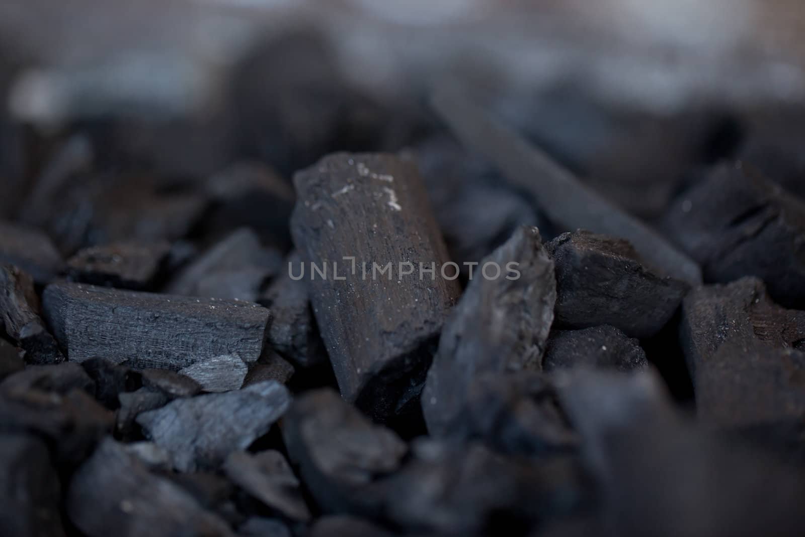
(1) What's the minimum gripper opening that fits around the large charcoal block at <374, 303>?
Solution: Probably around 1.4 inches.
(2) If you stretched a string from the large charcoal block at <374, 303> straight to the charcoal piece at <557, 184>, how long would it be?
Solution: Roughly 3.6 inches in a straight line.
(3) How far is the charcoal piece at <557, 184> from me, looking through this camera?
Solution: It's about 11.7 inches away.
